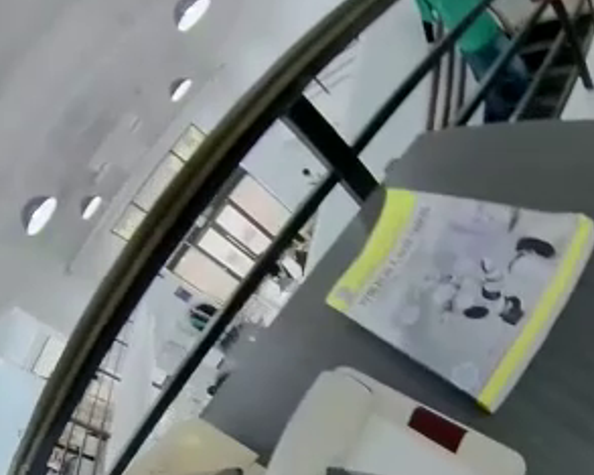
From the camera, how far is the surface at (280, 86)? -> approximately 57.8 centimetres
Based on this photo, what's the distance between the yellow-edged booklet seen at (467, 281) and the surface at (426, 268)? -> approximately 5.5 centimetres
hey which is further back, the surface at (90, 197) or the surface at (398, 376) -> the surface at (90, 197)
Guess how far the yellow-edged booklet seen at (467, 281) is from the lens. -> approximately 27.9 centimetres
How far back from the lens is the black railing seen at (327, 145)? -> approximately 64.9 centimetres
